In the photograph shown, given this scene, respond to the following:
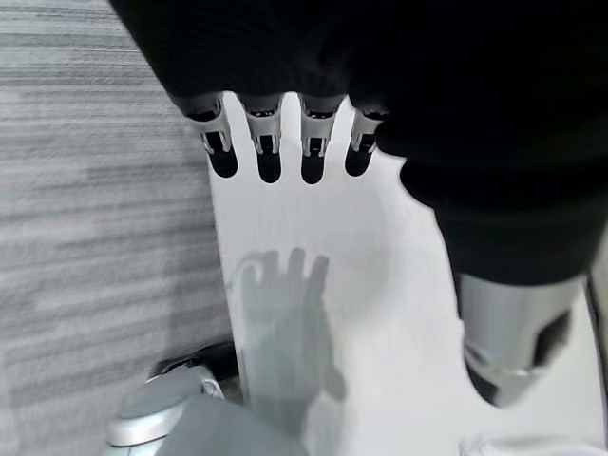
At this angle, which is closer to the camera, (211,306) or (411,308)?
(411,308)

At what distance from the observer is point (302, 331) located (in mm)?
256

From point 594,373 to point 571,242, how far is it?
16.54 inches

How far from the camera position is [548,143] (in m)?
0.050

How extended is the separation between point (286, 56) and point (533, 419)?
39.4 centimetres

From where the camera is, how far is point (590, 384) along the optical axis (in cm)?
33.8

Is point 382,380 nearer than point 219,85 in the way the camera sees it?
No

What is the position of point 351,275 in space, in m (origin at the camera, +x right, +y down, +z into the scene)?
(0.036, 0.026, 0.262)

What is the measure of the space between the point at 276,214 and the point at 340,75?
197 millimetres

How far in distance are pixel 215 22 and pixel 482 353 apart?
0.110m

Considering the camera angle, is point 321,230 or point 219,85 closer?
point 219,85

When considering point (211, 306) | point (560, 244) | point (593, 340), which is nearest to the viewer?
point (560, 244)

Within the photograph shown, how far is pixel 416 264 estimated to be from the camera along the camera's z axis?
268mm

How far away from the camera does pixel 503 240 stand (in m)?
0.066

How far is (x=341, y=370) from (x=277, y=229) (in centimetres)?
13.6

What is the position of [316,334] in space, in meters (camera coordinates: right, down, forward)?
(0.006, 0.078, 0.258)

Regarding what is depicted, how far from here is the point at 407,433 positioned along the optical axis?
0.868ft

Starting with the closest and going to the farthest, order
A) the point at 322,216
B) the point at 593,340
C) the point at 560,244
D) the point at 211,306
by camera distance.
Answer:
1. the point at 560,244
2. the point at 322,216
3. the point at 593,340
4. the point at 211,306

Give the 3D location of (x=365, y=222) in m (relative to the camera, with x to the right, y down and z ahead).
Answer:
(0.049, -0.020, 0.262)

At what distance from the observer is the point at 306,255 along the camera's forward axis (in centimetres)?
26.0

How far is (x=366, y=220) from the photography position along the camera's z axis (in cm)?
26.2

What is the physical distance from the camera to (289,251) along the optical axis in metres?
0.257

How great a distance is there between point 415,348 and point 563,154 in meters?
0.246
